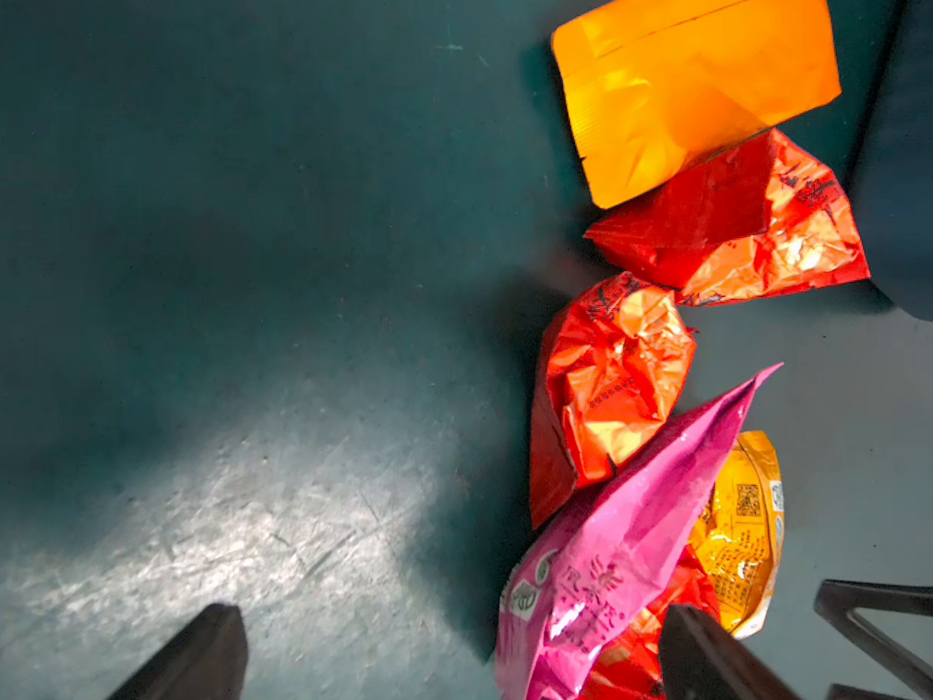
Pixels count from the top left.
### Does the pink packet near x=623, y=539 appear on the left or right relative to the tool tip?
right

### Robot, how far forward along the tool axis is the pink packet near x=623, y=539 from your fingertips?
about 2 inches

